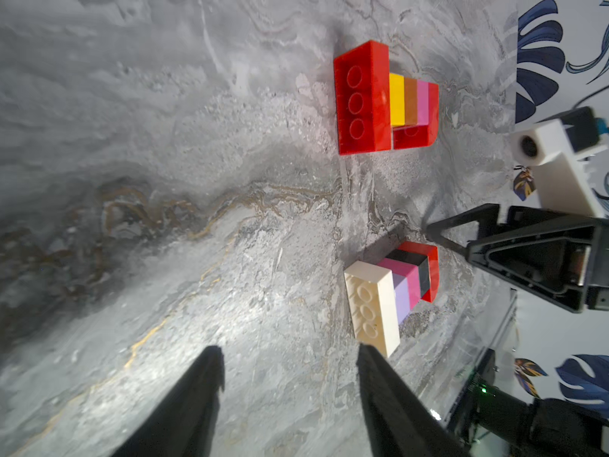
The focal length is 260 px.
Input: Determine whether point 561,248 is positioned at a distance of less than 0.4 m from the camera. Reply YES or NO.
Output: YES.
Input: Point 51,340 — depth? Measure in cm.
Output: Somewhere near 9.6 cm.
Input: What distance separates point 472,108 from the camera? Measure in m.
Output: The depth is 0.353 m.
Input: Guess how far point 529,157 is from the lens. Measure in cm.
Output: Roughly 23.2 cm.
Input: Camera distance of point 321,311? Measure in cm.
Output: Looks like 19.7 cm.
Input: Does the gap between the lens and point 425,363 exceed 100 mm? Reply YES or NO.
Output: YES.
